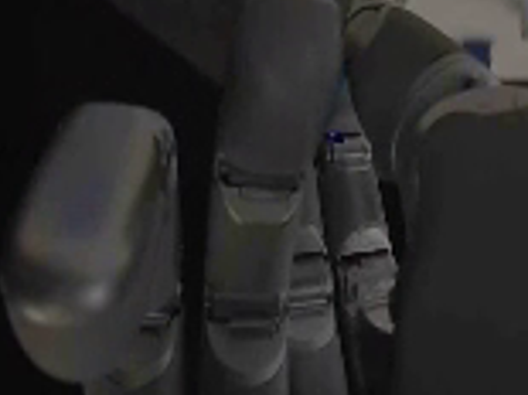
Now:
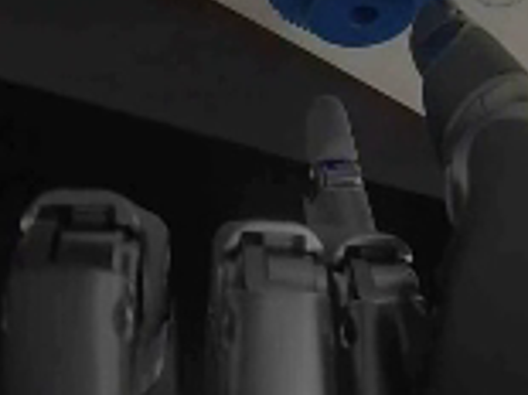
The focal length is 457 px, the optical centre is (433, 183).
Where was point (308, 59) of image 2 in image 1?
out of view
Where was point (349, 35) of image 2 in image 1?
out of view
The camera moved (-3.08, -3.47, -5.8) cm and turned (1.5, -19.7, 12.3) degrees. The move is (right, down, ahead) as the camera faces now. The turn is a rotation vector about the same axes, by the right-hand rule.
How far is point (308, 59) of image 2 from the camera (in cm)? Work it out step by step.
Same point in image 1: out of view, so can't triangulate
Depth by eye ≈ 20.5 cm
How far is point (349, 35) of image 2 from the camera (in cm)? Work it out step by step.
Same point in image 1: out of view, so can't triangulate
Depth by eye ≈ 14.6 cm
